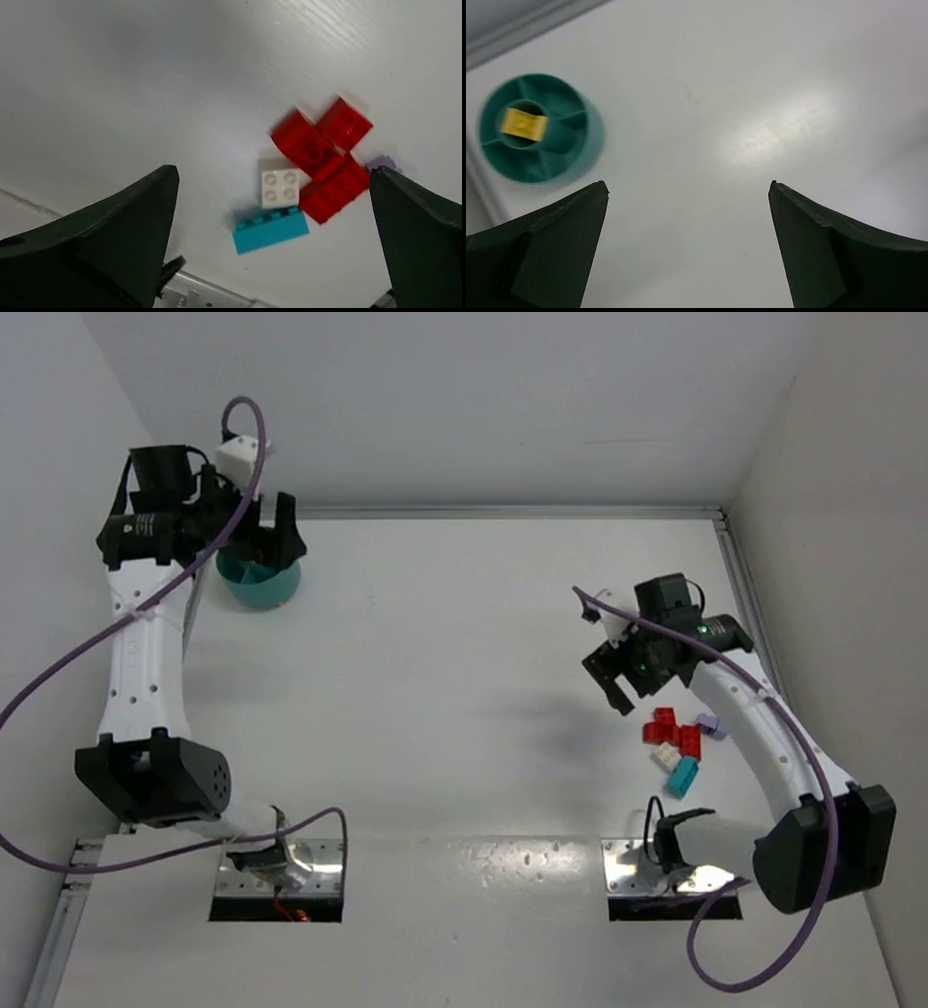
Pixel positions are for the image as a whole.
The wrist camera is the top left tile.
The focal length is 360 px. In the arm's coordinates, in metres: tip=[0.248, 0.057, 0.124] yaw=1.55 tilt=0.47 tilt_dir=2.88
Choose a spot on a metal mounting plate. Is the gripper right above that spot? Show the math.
Metal mounting plate: at (199, 299)
Going straight down, the gripper lands at: (252, 75)
Gap right in the image ≈ -0.057 m
Gap up in the image ≈ -0.220 m
Image right, in the arm's axes = (cos(yaw), sin(yaw)) = (cos(1.55), sin(1.55)) = (0.021, 1.000)
Image up, in the arm's axes = (-sin(yaw), cos(yaw)) = (-1.000, 0.021)
Move = gap right · image right + gap up · image up = -0.057 · (0.021, 1.000) + (-0.220) · (-1.000, 0.021) = (0.219, -0.062) m
Goal = tip + move = (0.248, 0.057) + (0.219, -0.062) = (0.467, -0.005) m
Length of the move = √(0.219² + (-0.062)²) = 0.228 m
Lined up (within 0.02 m)? 0.228 ≥ 0.02, so no
